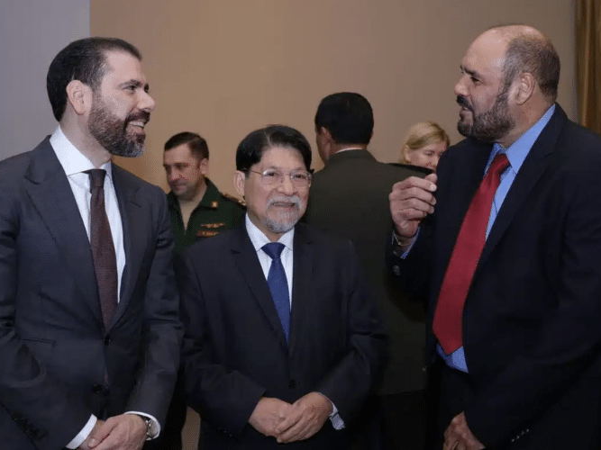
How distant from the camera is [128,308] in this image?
2107mm

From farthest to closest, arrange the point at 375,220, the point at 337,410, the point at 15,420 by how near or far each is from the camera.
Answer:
the point at 375,220, the point at 337,410, the point at 15,420

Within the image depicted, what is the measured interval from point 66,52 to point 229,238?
747 mm

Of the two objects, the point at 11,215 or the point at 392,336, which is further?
the point at 392,336

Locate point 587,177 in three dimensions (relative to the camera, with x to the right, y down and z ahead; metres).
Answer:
(0.70, -0.12, 1.94)

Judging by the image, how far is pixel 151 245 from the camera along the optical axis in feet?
7.25

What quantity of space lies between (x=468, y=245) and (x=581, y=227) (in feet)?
1.00

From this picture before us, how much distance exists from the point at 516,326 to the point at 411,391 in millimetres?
1291

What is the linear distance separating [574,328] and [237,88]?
3.58m

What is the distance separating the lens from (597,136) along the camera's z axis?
2.06m

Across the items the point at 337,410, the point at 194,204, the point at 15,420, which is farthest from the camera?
the point at 194,204

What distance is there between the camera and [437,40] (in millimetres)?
5612

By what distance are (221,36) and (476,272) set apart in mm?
3460

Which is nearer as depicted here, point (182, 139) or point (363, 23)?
point (182, 139)

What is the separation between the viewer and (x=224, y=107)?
16.8 ft

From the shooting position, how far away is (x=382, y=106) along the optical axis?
550cm

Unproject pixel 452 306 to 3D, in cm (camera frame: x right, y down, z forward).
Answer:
(41, 22, 213)

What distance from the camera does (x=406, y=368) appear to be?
3212mm

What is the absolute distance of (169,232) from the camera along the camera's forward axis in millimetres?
2332

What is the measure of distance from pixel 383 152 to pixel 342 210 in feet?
7.92

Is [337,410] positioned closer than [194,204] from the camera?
Yes

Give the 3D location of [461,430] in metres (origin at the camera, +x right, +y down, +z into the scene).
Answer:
(0.41, 0.53, 2.03)

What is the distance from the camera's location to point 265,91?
205 inches
